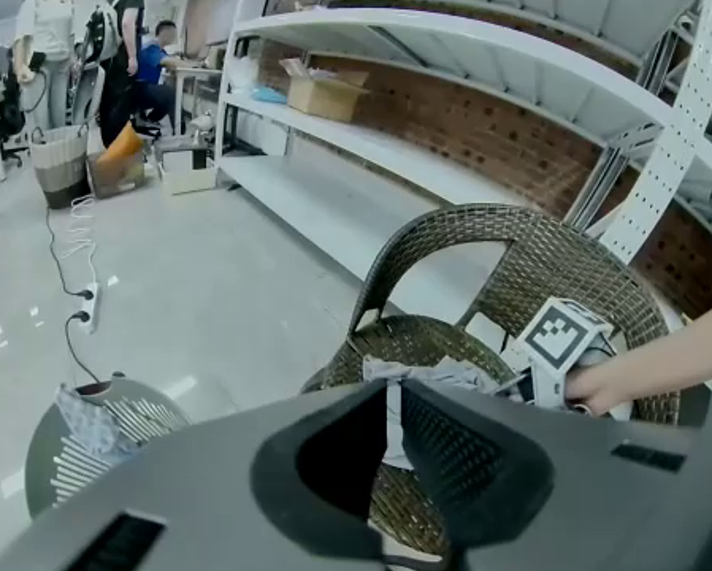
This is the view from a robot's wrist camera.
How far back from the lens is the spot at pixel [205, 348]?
71.1 cm
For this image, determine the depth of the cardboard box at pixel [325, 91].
84.2 cm
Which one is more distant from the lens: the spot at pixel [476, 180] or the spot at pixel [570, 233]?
The spot at pixel [476, 180]
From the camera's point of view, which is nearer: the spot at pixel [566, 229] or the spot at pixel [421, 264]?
The spot at pixel [566, 229]
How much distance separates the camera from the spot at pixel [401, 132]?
120.6 cm
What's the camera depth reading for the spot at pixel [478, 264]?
120.2 cm
